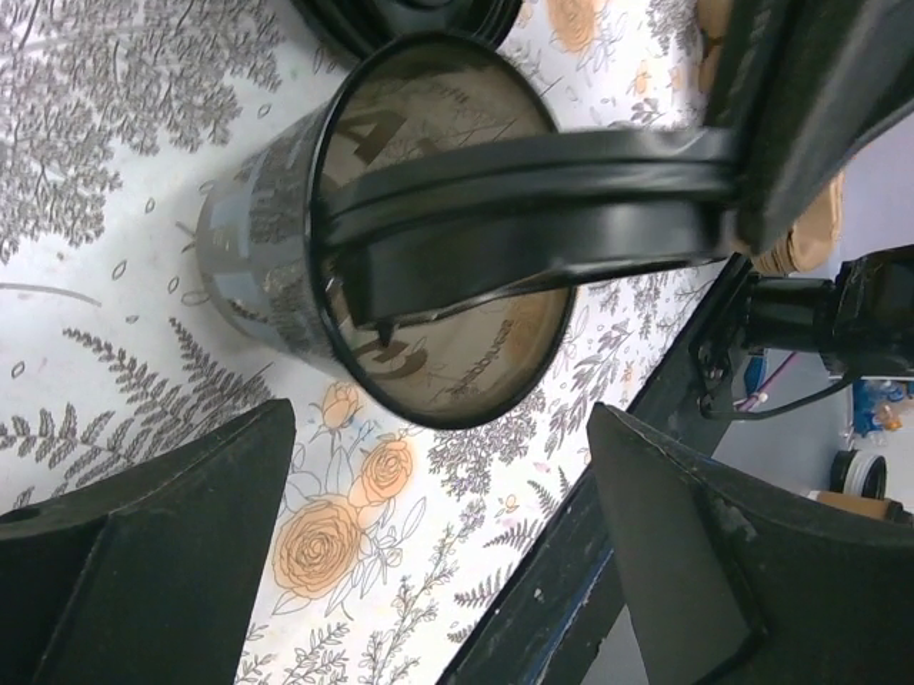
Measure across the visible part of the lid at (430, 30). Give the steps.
True span ≈ 7.1 cm
Edge pixels: (314, 30), (509, 30)
Span in pixels = 509 − 314 = 195 px
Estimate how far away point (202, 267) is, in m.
0.173
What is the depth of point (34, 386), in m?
0.153
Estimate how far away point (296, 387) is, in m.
0.207
